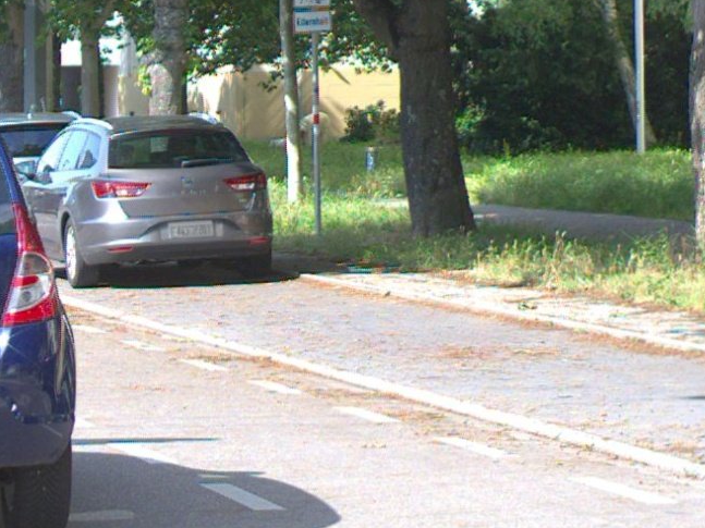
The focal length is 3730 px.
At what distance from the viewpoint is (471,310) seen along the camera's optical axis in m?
26.6

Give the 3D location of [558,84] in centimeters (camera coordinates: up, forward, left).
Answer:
(355, 7413, -407)

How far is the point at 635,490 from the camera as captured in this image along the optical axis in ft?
48.2

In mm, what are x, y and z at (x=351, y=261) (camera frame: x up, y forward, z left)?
(23, 33577, 11)

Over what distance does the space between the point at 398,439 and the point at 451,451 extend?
0.69 m

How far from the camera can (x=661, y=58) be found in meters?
72.7

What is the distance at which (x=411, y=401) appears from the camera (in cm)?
1951

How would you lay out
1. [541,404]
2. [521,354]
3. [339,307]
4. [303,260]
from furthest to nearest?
[303,260], [339,307], [521,354], [541,404]

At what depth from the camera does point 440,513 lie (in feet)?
45.2

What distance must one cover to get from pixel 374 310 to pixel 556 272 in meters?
2.41

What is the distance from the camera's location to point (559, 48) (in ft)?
237

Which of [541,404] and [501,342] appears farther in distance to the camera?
[501,342]

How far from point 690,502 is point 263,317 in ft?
42.2

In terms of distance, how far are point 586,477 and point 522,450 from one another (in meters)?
1.15

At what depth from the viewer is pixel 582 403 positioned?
18.8m

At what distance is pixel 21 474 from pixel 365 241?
23625 mm

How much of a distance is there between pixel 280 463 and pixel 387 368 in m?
5.82

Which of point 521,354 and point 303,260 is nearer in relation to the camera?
point 521,354

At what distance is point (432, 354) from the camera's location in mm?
22428

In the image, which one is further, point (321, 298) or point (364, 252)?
point (364, 252)

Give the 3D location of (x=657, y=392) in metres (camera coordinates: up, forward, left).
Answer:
(-0.66, 19.37, -1.57)

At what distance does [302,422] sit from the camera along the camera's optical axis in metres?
17.9

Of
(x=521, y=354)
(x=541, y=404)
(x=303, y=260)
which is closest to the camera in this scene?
(x=541, y=404)
